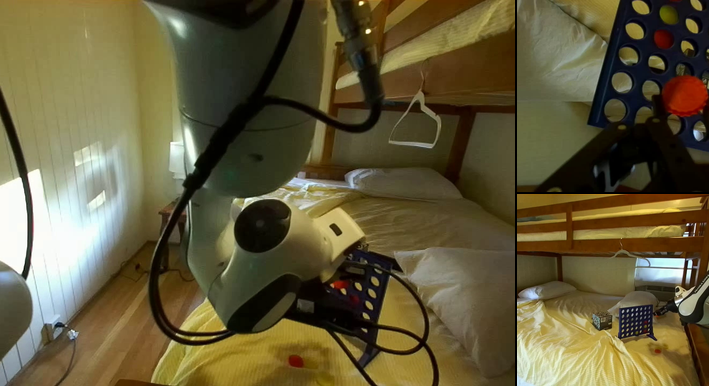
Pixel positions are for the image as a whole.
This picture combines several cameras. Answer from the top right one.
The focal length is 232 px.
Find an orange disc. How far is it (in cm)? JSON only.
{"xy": [684, 94], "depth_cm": 15.9}
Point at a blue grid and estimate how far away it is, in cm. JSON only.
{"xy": [703, 40], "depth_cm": 26.5}
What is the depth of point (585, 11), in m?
0.497
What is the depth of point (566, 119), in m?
1.711
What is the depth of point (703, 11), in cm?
27.0
